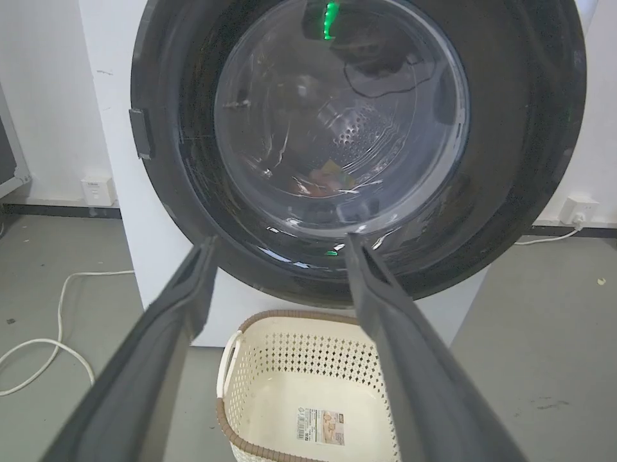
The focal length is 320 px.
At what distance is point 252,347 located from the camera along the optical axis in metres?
0.563

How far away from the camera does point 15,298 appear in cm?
72.8

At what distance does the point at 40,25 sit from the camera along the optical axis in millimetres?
757

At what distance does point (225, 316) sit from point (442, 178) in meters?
0.440

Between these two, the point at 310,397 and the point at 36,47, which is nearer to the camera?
the point at 310,397

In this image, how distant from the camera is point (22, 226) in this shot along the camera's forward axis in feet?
3.299

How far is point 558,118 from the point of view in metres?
0.340

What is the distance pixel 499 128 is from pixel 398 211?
166 mm

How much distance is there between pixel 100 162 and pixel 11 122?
293 mm

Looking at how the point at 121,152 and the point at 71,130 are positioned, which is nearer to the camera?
the point at 121,152

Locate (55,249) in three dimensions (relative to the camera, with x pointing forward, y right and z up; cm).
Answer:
(90.8, -79.7, -6.1)

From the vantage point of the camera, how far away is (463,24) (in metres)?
0.341

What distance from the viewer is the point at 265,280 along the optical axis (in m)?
0.488

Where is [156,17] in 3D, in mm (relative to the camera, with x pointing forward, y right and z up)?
(316, -166, 234)

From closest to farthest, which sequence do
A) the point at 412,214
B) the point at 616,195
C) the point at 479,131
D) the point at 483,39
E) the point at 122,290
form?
the point at 483,39
the point at 479,131
the point at 412,214
the point at 122,290
the point at 616,195

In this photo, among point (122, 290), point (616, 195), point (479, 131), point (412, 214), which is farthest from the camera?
point (616, 195)

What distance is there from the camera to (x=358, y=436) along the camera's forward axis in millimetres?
539

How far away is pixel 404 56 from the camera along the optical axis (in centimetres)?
38.8

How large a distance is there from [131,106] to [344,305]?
407mm

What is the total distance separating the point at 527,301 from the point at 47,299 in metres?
1.268

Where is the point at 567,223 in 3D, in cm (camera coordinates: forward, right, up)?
(113.6, 91.2, 2.6)

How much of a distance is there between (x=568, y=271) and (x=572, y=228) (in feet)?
0.773

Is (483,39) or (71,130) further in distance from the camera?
(71,130)
